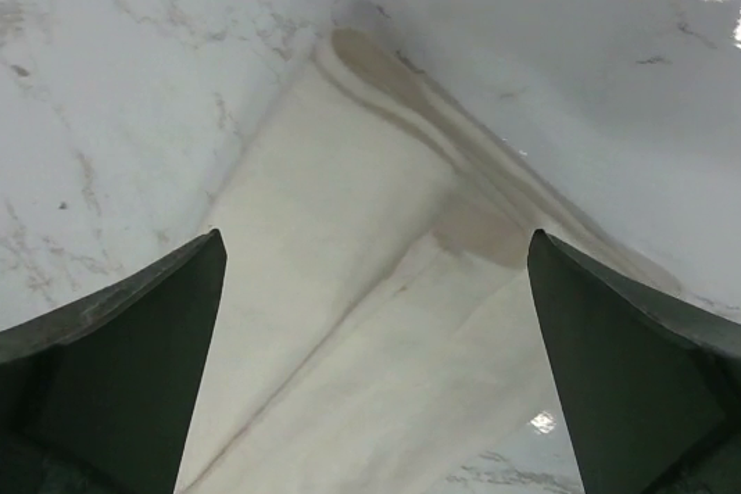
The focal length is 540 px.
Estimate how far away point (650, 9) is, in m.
0.163
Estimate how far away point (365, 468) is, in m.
0.292
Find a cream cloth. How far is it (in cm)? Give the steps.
Position in the image: (376, 355)
Endpoints: (208, 222), (503, 435)
Apparent span = √((503 − 208)² + (435 − 222)²) = 364 px
Physical span ≈ 17.3 cm
Depth = focal length × physical span / apparent span = 540 × 17.3 / 364 = 25.7 cm
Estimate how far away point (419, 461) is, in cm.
27.3
